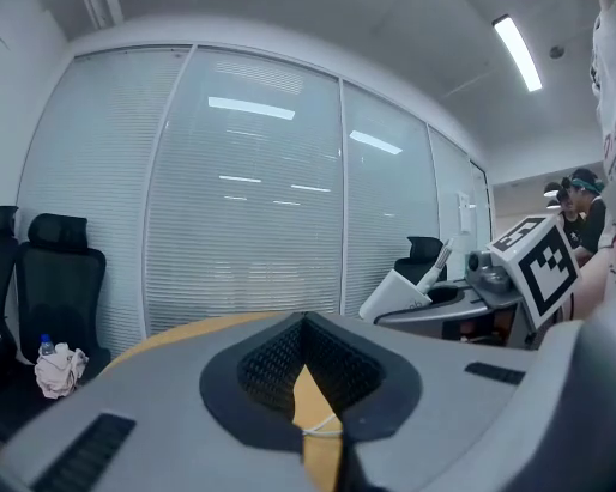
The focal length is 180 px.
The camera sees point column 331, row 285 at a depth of 104.1 cm.
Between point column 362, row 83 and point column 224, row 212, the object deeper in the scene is point column 362, row 83.
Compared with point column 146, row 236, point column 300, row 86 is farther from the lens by 25.1 cm.
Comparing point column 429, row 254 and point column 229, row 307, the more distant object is point column 429, row 254.
